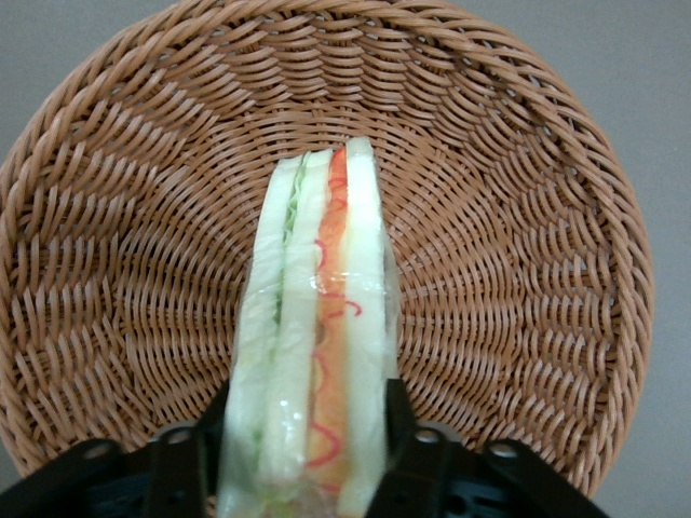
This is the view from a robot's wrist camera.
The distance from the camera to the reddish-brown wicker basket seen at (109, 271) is 21.6cm.
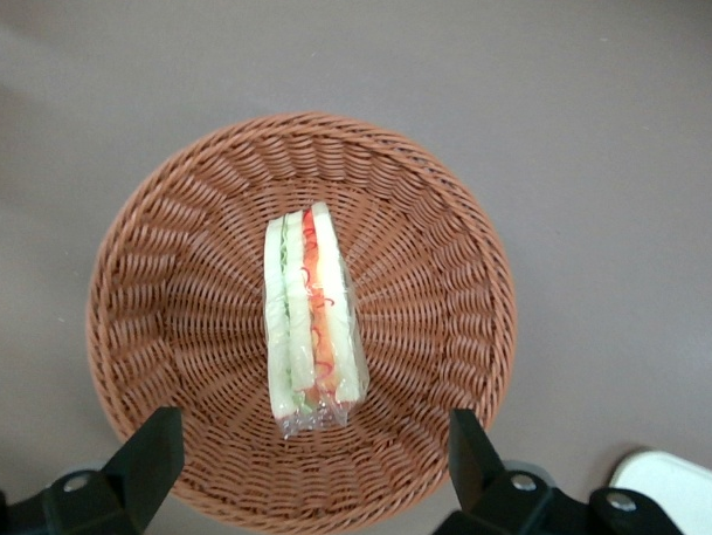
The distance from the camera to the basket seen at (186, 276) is 34.2cm.
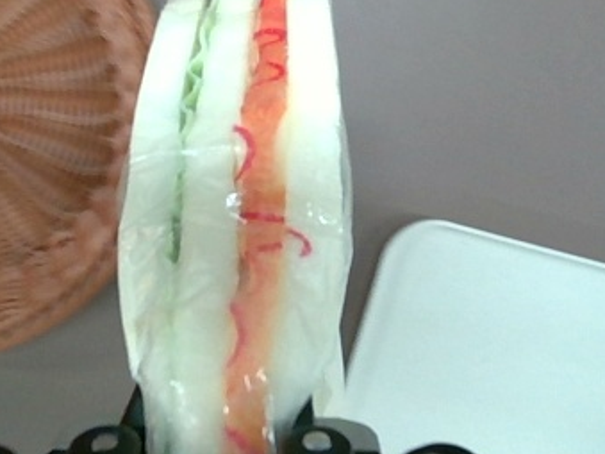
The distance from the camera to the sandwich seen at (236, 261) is 14.1cm.
